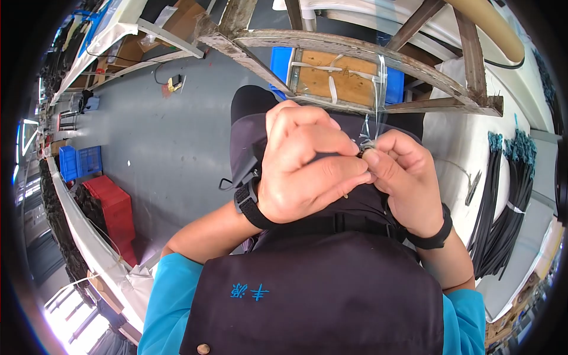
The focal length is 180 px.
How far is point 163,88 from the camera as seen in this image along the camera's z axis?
3.281 ft

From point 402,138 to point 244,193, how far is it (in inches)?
6.95

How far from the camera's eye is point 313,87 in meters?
0.566

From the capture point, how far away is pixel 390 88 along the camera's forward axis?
55.5cm

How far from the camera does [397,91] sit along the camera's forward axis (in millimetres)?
552

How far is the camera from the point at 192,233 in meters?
0.224

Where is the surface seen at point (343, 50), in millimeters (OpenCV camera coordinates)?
(46, -119, 131)

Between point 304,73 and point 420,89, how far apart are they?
0.576 meters

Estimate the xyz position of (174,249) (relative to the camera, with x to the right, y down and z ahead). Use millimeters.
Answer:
(-190, 109, 231)

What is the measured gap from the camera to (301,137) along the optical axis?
0.388 ft

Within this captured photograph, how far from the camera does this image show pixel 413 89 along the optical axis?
0.671 meters

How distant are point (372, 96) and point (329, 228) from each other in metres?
0.514

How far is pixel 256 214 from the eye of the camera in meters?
0.197

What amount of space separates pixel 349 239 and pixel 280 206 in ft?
0.272

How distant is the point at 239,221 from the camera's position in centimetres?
20.7

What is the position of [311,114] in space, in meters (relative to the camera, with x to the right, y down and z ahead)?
(0.014, -0.051, 0.133)
